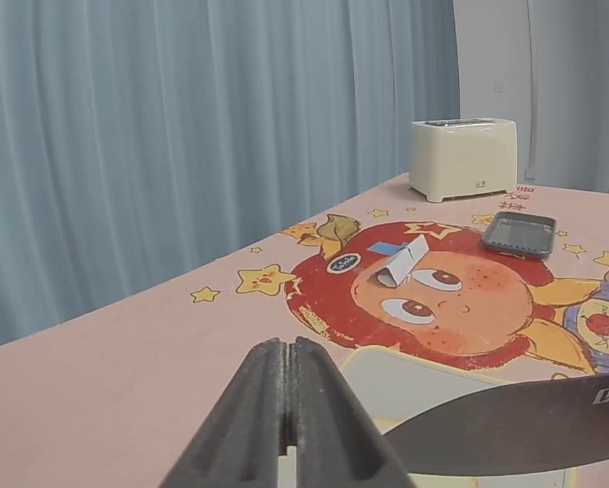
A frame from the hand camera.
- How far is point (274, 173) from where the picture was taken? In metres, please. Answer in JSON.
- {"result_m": 1.254}
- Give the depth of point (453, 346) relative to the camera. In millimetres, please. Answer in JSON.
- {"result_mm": 332}
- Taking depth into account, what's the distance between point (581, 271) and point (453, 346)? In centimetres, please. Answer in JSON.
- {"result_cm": 24.7}
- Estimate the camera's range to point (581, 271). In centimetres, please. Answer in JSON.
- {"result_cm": 41.5}
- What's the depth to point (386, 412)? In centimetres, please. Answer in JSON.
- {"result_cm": 26.8}
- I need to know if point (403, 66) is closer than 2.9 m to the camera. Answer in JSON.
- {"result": true}
